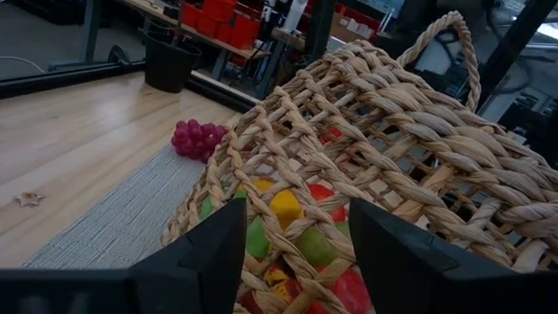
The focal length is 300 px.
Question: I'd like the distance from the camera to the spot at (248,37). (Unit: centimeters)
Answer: About 234.4 cm.

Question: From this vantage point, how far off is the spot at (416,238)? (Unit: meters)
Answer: It's about 0.073 m away.

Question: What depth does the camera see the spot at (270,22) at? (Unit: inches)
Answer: 98.4 in or so.

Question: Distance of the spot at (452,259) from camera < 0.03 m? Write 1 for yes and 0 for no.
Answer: 0

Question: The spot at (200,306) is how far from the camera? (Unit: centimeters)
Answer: Approximately 6.0 cm.

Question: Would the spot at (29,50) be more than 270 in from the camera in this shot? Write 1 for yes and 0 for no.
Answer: 0

